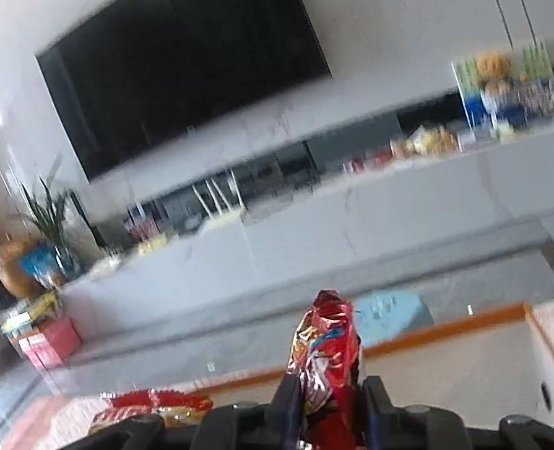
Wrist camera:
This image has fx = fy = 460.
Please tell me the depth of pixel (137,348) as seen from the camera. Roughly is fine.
1.9 meters or so.
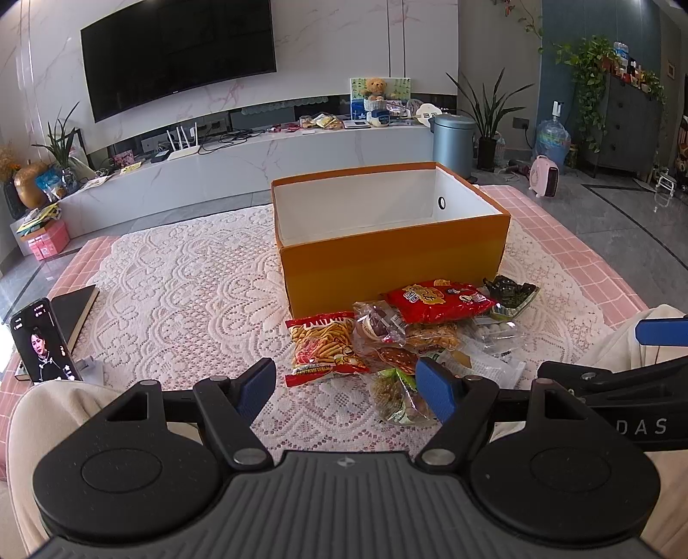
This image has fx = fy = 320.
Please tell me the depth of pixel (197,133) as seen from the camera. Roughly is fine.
1.7 meters or so.
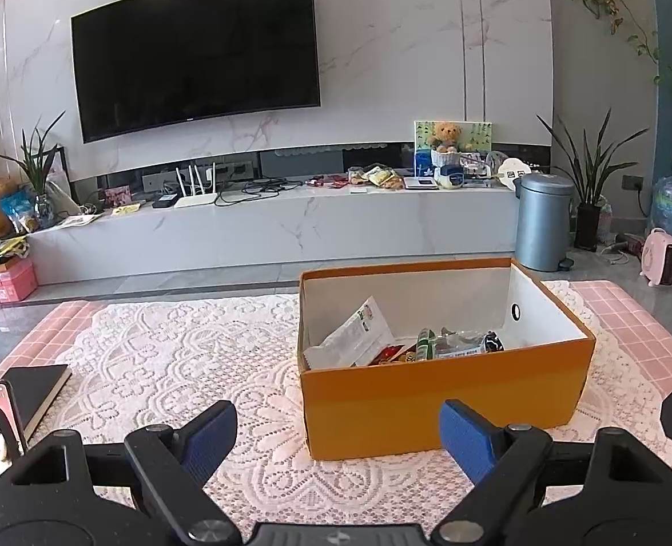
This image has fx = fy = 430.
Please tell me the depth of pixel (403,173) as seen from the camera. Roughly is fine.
2.1 meters or so.
